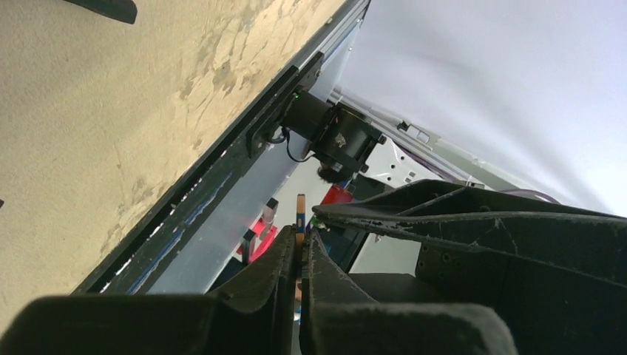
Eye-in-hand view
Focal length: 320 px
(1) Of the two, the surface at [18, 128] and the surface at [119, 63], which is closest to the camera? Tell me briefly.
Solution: the surface at [18, 128]
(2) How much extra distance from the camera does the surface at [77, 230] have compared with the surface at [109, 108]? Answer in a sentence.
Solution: It's 3.8cm deeper.
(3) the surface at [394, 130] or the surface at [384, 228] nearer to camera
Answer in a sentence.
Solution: It looks like the surface at [384, 228] is nearer.
